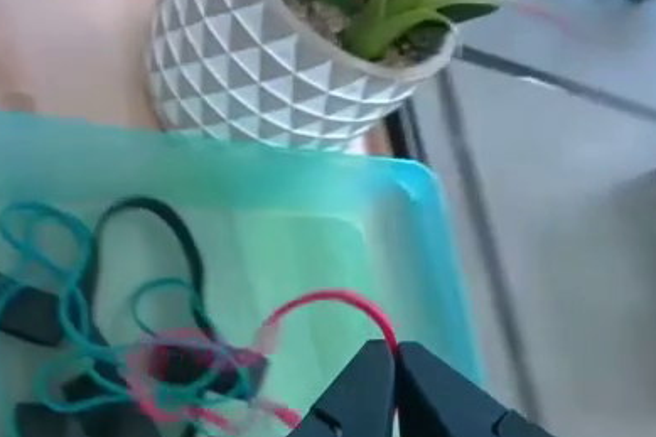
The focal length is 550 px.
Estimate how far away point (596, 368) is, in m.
1.94
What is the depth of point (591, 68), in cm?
261.4
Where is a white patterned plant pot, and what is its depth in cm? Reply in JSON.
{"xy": [257, 80], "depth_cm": 24.0}
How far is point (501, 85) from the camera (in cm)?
214.0
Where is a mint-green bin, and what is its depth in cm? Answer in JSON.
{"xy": [309, 220], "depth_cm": 34.4}
